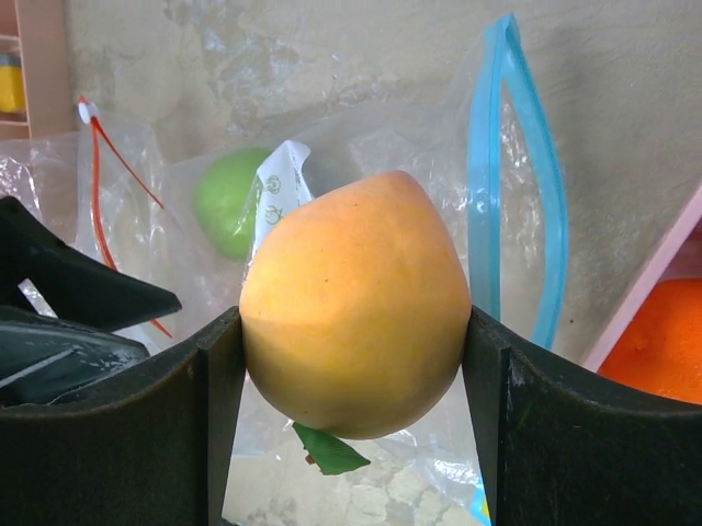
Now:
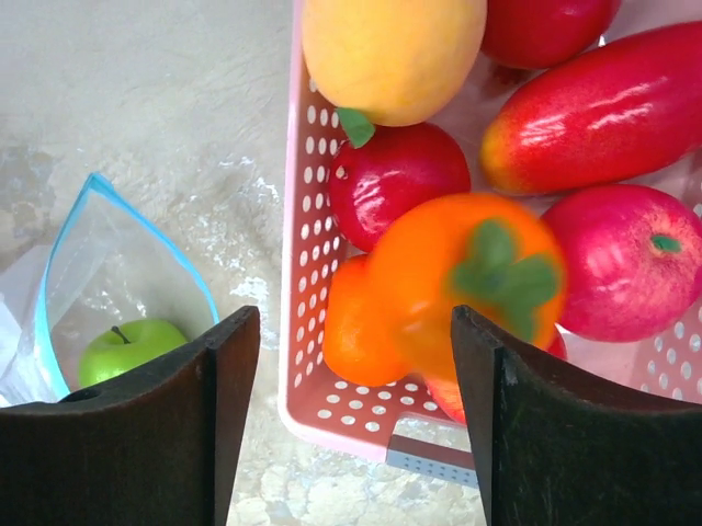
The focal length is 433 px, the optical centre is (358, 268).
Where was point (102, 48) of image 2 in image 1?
out of view
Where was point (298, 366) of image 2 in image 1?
hidden
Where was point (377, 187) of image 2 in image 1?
out of view
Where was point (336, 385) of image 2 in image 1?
hidden
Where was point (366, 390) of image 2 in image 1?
hidden
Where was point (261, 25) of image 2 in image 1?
out of view
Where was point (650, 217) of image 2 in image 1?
out of view
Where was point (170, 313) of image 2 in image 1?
hidden
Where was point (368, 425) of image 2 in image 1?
hidden
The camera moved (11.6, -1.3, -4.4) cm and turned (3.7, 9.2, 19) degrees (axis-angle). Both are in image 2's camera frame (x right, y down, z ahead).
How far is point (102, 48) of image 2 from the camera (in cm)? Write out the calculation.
Match in image 1: out of view, so can't triangulate
Depth by eye ≈ 31.6 cm
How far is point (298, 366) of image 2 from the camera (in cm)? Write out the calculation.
Match in image 1: hidden, so can't triangulate
Depth by eye ≈ 25.0 cm
